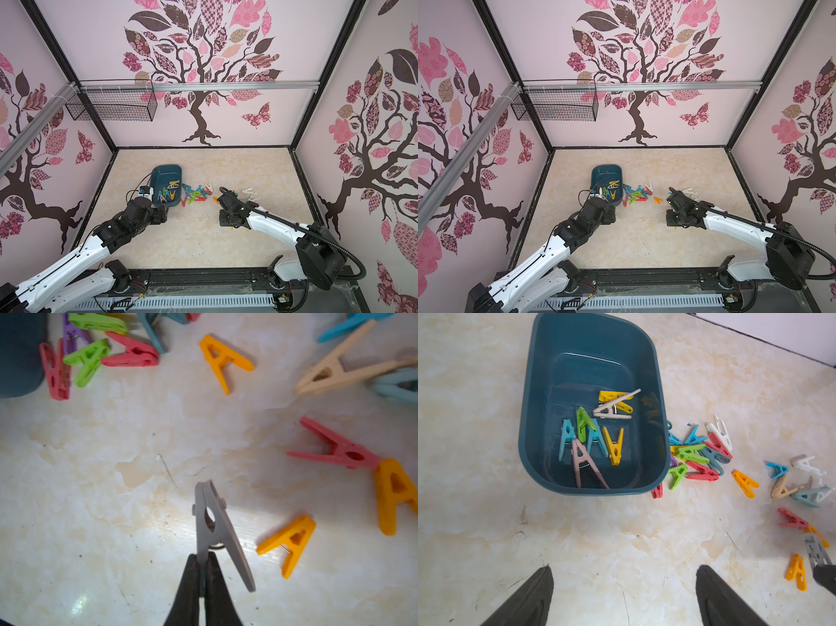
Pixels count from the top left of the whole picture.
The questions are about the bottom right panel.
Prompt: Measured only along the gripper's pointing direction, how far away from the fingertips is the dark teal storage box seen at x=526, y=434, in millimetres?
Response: Around 117 millimetres.

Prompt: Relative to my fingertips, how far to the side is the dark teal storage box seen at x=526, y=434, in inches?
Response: Left 3.6 inches.

